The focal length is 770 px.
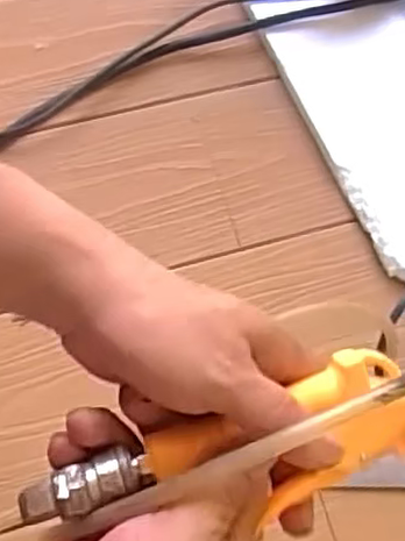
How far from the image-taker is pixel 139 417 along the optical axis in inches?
14.17

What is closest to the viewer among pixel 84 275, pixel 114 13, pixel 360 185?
pixel 84 275

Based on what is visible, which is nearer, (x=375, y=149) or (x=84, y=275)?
(x=84, y=275)

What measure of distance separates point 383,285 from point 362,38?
241 millimetres

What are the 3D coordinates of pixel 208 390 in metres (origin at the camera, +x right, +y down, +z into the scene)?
(0.003, 0.049, 0.329)

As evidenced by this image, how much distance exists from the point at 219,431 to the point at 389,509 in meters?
0.279

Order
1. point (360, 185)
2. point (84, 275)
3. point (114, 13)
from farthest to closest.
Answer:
point (114, 13), point (360, 185), point (84, 275)

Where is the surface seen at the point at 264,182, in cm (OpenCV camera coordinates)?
(5.5, -7.9, 67.2)

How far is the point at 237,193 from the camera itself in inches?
26.32

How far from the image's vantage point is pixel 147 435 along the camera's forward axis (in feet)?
1.190

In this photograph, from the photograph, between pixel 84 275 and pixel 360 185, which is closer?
pixel 84 275

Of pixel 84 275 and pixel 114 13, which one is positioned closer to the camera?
pixel 84 275

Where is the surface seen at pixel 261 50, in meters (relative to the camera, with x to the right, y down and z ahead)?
(0.057, -0.211, 0.715)

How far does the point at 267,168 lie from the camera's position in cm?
67.8

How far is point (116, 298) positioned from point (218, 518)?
0.099 metres

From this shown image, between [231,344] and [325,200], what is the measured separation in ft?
1.174

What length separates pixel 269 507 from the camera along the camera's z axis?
0.389m

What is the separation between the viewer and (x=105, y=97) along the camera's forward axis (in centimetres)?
68.9

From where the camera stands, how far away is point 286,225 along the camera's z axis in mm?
659

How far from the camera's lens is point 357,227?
0.662 m

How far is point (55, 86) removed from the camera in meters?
0.689

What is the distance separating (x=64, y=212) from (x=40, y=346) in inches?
11.23

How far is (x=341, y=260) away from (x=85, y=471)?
36.0cm
